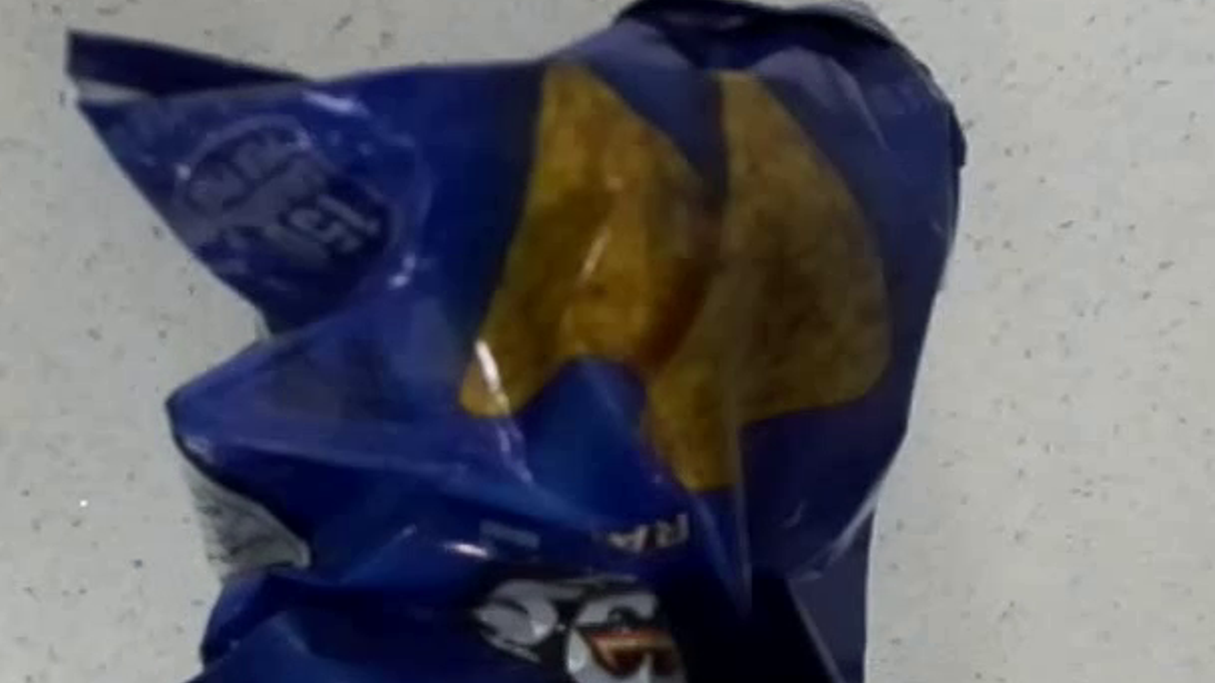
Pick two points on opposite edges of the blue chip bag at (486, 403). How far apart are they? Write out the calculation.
Real size ≈ 7.6 cm
Edges: (180, 445), (921, 344)
Size in pixels = √((921 - 180)² + (445 - 344)²) = 748 px
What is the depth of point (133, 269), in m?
0.290
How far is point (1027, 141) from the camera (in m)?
0.353
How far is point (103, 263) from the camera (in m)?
0.288
